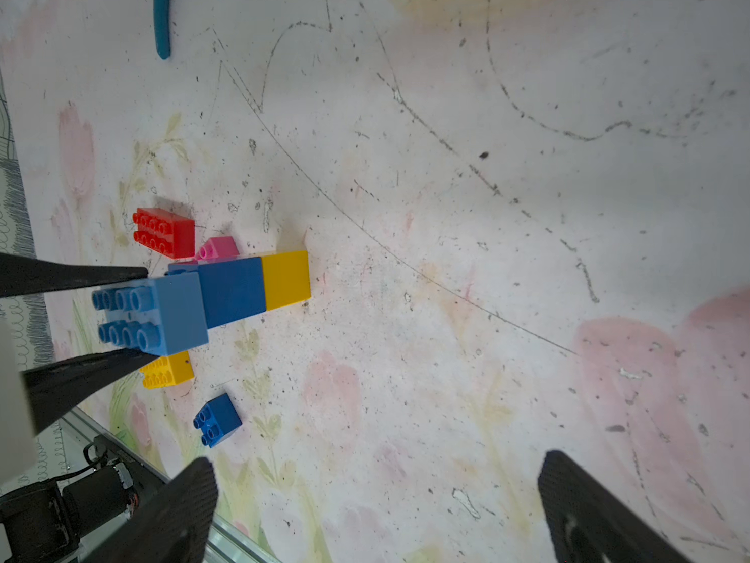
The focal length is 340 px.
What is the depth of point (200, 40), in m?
0.26
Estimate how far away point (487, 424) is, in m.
0.18
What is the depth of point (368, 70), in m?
0.19
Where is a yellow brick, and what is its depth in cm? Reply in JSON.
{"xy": [285, 267], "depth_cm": 21.7}
